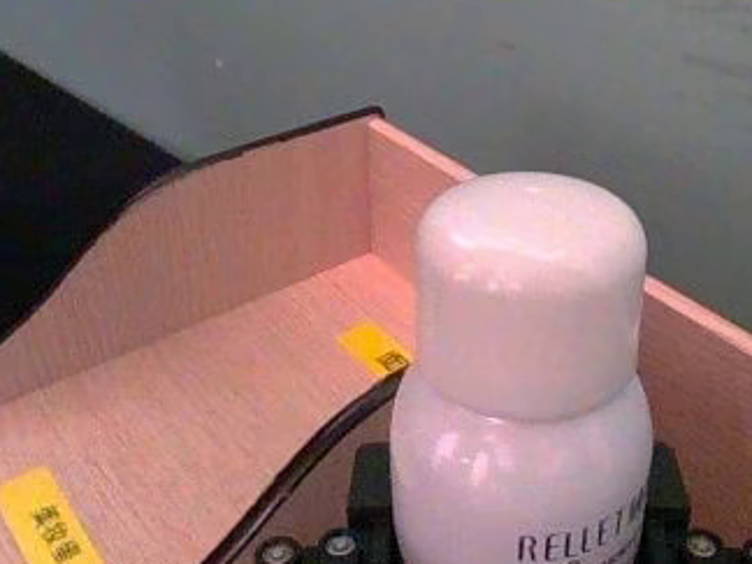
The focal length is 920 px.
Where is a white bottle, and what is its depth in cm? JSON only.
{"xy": [521, 430], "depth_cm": 12.3}
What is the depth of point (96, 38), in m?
0.598
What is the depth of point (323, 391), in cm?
27.2
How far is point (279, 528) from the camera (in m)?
0.194
